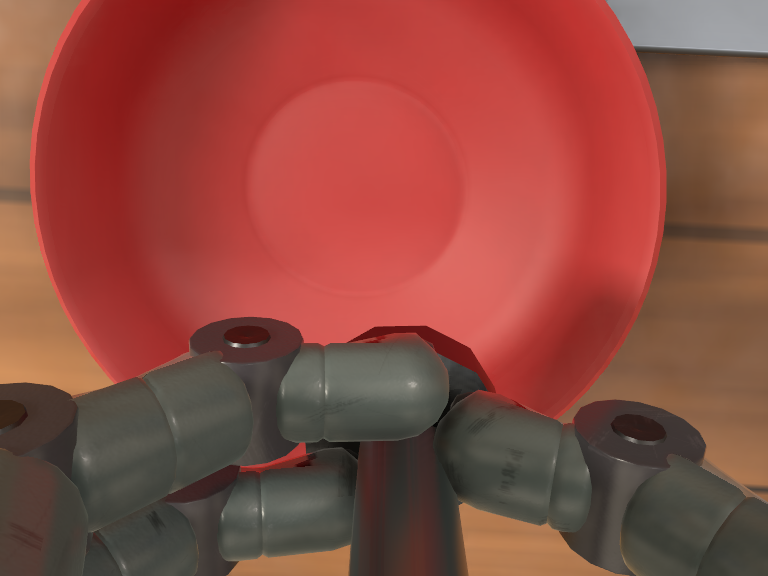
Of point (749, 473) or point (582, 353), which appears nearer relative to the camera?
point (582, 353)

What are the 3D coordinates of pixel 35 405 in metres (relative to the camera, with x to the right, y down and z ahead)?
(-0.039, 0.013, 0.077)

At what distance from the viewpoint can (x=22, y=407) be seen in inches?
2.99

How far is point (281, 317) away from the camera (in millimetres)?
209

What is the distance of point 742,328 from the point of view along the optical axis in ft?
0.714

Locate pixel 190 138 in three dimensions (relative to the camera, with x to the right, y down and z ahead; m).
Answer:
(-0.053, -0.041, 0.190)

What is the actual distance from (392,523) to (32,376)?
0.186 m

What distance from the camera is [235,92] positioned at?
0.187m

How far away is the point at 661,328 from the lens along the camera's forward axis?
219 mm

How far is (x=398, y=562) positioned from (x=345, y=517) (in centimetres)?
2.6

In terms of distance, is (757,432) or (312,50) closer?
(312,50)

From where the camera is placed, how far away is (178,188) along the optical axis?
0.637ft

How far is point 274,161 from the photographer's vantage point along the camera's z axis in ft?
0.647

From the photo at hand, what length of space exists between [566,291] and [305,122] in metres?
0.086

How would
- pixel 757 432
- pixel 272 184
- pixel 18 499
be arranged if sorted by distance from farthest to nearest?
pixel 757 432, pixel 272 184, pixel 18 499

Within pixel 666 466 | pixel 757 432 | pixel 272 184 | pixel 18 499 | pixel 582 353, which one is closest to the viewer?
pixel 18 499

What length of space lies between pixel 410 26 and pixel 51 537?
0.151 m

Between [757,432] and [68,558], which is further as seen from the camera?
[757,432]

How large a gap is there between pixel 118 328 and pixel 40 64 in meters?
0.081

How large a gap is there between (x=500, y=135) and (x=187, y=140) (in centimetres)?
8.6

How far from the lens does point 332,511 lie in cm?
10.6

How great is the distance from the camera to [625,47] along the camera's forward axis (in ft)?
0.481

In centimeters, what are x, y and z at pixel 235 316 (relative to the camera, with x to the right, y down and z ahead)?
(-4.5, 0.9, 20.7)
